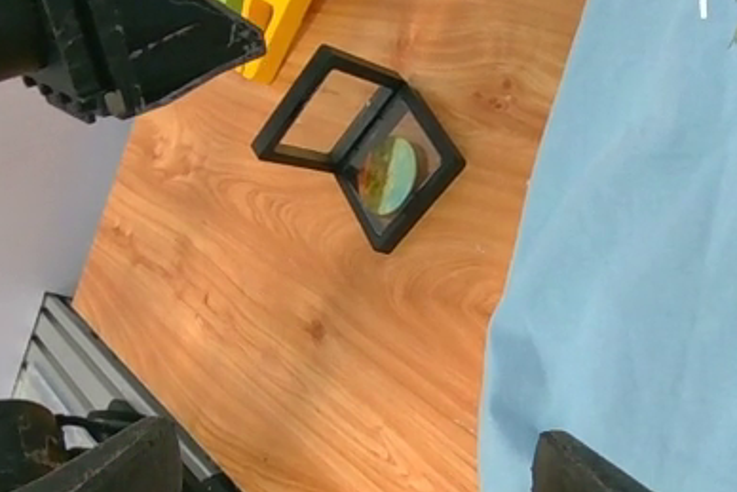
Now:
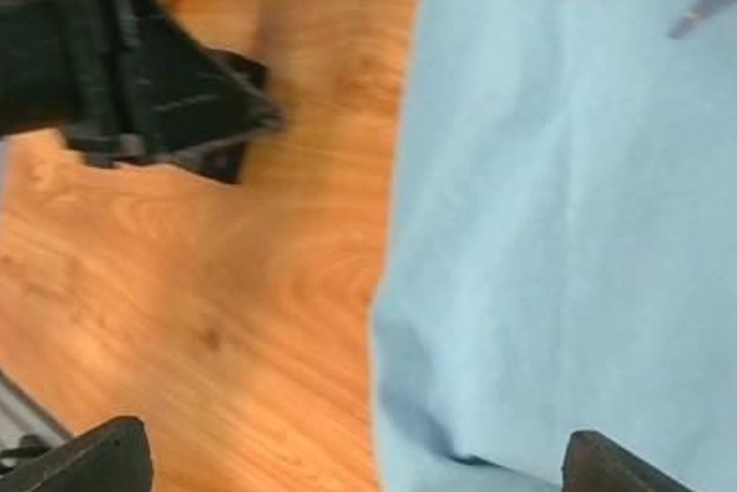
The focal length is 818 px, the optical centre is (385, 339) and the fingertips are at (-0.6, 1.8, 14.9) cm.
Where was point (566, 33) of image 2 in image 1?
[732, 78]
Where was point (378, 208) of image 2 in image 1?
[506, 225]
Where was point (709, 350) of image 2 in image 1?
out of view
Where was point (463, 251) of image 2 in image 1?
[594, 276]
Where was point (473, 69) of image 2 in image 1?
[628, 102]
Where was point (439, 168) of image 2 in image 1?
[578, 193]
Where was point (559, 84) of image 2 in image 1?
[716, 127]
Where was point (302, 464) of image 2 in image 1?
[394, 462]
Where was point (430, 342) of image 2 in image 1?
[547, 360]
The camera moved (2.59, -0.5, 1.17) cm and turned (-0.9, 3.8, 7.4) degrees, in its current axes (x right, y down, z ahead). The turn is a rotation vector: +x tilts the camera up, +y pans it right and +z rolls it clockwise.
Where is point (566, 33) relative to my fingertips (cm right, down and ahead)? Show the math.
In image 1: (732, 78)
Lens distortion: small
Without the rotation = (732, 78) rotated by (0.9, -3.8, -7.4) degrees = (635, 32)
Parallax in x = 635 - 566 = 69 px
Pixels from centre = 635 - 385 = 250 px
Depth = (focal length × move right - pixels from centre × move ahead) / parallax = (818 × 2.59 - 250 × 1.17) / 69 = (2118.62 - 292.5) / 69 = 1826.12 / 69 = 26.5 cm
Right of the camera = (x - centre x) × depth / focal length = (566 - 385) × 26.5 / 818 = 5.9 cm
Down from the camera = (y - centre y) × depth / focal length = (33 - 339) × 26.5 / 818 = -9.9 cm
From the fingertips = (right, down, depth) - fingertips = (5.9, -9.9, 26.5) - (-0.6, 1.8, 14.9) = (6.5, -11.7, 11.6) cm
Would closing now pinch that exact spot? no
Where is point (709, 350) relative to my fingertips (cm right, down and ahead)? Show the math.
In image 1: out of view, so can't triangulate
Depth by eye ≈ 24.2 cm
Right of the camera = (x - centre x) × depth / focal length = (709 - 385) × 24.2 / 818 = 9.6 cm
Down from the camera = (y - centre y) × depth / focal length = (350 - 339) × 24.2 / 818 = 0.3 cm
From the fingertips = (right, down, depth) - fingertips = (9.6, 0.3, 24.2) - (-0.6, 1.8, 14.9) = (10.2, -1.5, 9.3) cm
Would closing now pinch that exact spot? no
